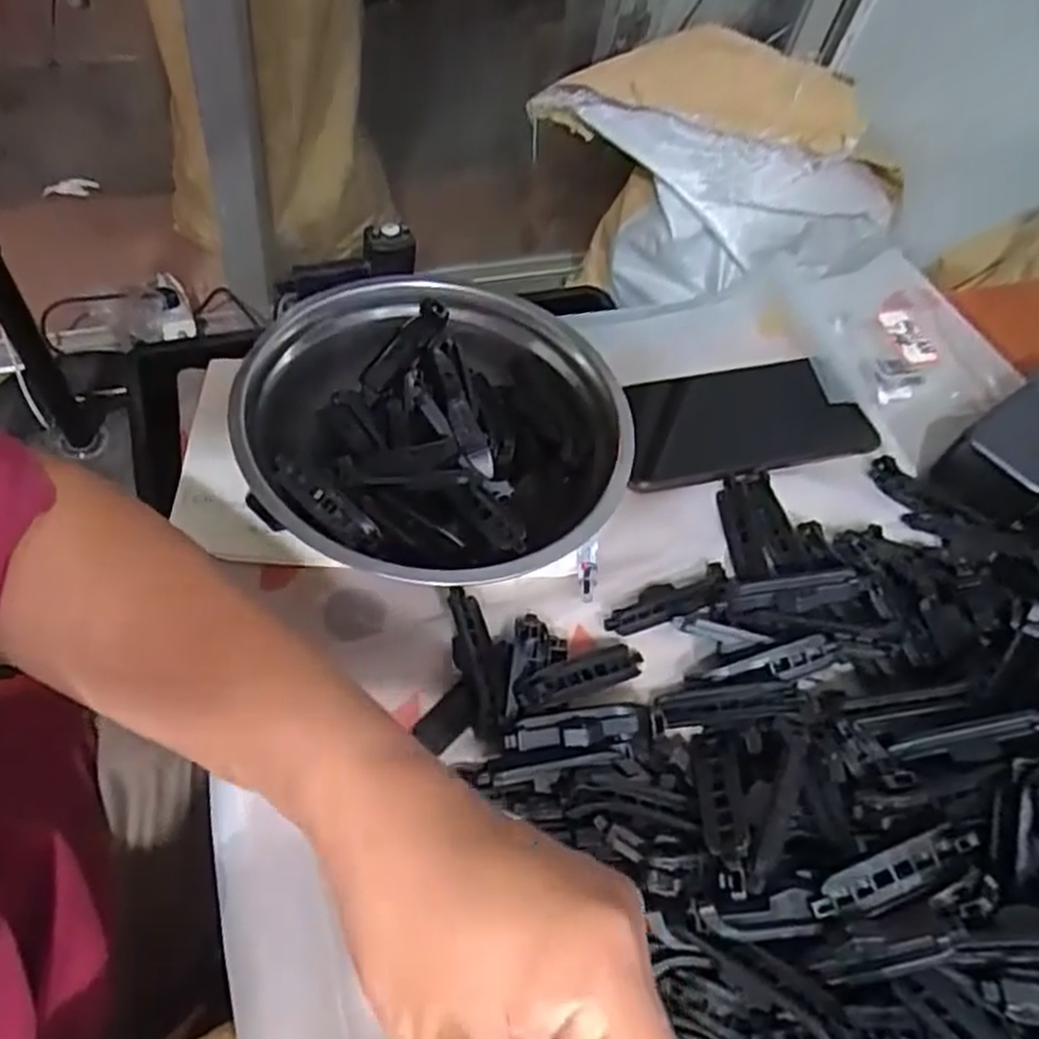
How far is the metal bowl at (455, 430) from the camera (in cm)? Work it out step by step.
Edges: (229, 430), (633, 430)
Physical size ≈ 22.4 cm
Size in the image = 633 - 229 = 404 px
Focal length ≈ 780 px
Distance = focal length · physical size / size in the image = 780 · 22.4 / 404 = 43.2 cm
